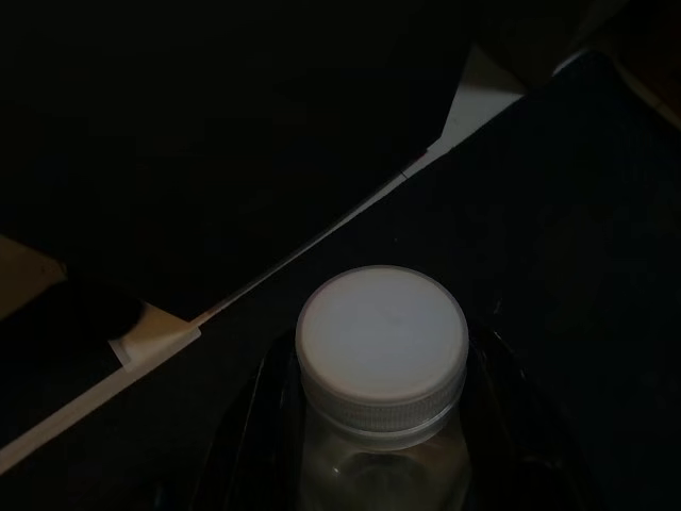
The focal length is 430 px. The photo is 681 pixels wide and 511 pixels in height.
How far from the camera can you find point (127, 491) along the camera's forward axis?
0.579 meters

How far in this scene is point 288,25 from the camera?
0.888ft

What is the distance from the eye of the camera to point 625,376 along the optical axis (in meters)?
0.585

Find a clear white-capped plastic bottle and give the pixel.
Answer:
(381, 362)

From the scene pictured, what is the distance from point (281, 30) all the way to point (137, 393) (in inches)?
21.61

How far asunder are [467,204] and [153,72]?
1.757 feet

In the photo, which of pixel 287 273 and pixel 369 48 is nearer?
pixel 369 48

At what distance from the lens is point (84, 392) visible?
622 mm

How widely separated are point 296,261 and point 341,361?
0.583 metres

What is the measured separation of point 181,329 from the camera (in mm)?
637

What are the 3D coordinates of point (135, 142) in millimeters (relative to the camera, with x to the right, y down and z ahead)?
(-127, -67, 267)

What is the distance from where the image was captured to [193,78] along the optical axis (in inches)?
10.09

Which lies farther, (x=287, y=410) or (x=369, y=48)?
(x=369, y=48)

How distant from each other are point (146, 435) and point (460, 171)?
2.004ft

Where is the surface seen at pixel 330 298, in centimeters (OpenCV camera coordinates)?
(-0.2, 1.0, 9.2)

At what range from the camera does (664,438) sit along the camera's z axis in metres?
0.558

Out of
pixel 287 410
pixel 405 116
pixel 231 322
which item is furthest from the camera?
pixel 231 322

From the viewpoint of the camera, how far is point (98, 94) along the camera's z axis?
0.743 feet
